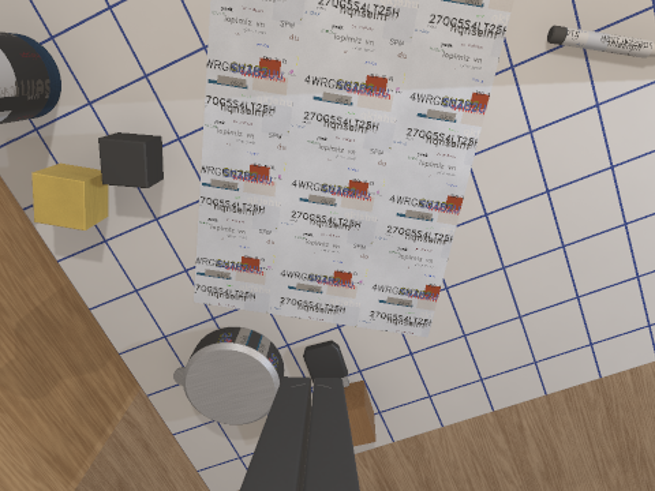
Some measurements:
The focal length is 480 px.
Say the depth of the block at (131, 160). approximately 13.8 in
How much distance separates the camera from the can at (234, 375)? approximately 16.1 in
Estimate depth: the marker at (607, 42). approximately 12.9 in
